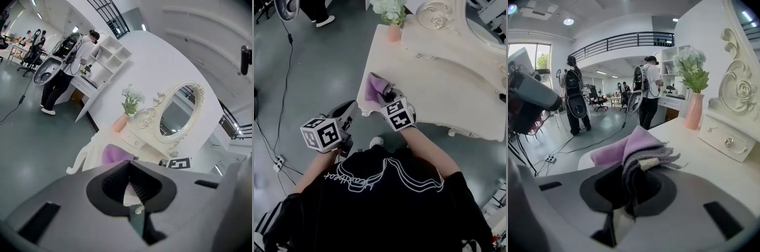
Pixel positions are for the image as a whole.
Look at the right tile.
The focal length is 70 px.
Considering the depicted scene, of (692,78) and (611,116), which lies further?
(611,116)

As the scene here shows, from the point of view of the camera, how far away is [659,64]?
145.4 centimetres

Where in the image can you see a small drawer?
[725, 140]

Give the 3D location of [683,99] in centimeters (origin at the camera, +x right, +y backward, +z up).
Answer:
(104.9, -137.4, 54.8)

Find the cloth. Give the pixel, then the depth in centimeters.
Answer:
(637, 147), 8.7 centimeters

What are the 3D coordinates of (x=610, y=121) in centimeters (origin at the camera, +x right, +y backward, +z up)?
(-71.2, -214.3, 14.0)

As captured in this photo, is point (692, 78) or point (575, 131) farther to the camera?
point (575, 131)

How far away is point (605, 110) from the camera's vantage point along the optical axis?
311.4 cm

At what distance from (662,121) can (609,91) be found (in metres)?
3.866

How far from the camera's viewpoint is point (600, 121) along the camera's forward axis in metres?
2.125

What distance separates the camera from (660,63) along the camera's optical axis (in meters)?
1.430

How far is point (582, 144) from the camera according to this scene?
3.939ft

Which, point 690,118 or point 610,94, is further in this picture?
point 610,94

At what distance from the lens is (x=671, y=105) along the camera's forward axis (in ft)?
4.121

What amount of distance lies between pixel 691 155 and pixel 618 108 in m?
3.572

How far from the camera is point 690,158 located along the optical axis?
0.135m

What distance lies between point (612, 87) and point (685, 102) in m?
4.396

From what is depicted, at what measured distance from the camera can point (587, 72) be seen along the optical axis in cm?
366.5

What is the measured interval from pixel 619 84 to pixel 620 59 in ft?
5.307
